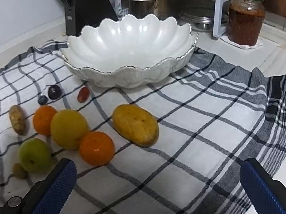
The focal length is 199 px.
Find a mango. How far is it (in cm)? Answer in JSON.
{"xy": [135, 125], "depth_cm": 26.0}
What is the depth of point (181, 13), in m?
0.57
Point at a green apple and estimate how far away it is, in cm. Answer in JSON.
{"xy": [34, 156], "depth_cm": 21.4}
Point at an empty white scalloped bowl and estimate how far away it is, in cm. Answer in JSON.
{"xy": [129, 54], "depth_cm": 47.1}
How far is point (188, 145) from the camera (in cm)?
27.0
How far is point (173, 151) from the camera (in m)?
0.26
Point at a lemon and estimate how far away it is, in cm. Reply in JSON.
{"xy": [69, 129], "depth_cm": 24.2}
